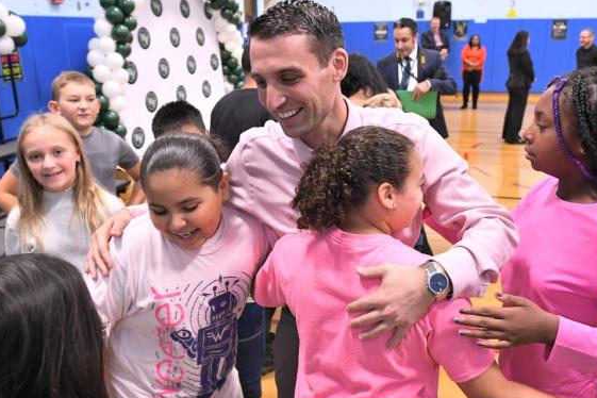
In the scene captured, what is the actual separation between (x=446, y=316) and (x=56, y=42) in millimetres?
6309

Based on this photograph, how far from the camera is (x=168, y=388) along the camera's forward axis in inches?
58.7

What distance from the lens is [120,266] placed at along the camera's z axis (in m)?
1.44

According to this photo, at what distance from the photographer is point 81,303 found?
102 centimetres

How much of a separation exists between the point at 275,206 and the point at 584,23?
1495cm

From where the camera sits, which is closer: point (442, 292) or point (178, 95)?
point (442, 292)

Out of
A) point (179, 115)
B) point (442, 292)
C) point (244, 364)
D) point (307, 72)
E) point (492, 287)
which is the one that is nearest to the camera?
point (442, 292)

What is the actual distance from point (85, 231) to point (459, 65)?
554 inches

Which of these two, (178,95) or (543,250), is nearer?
(543,250)

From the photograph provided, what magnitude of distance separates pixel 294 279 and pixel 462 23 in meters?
14.9

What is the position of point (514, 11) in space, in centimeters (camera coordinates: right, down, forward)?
(575, -500, 1440)

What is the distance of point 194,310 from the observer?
4.79 feet

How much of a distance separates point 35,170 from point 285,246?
1451 mm

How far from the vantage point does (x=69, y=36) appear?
6.40 m

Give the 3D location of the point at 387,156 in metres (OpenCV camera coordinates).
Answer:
(0.20, -0.09, 1.19)

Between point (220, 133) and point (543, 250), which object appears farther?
point (220, 133)

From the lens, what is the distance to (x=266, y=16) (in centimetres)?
139

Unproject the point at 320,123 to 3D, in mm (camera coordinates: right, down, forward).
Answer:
(62, -207, 1493)

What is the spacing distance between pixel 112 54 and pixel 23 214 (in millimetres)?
4205

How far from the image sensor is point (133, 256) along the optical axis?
1.45 m

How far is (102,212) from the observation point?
238 cm

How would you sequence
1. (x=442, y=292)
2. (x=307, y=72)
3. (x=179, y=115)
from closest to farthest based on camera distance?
(x=442, y=292), (x=307, y=72), (x=179, y=115)

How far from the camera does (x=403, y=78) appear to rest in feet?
15.7
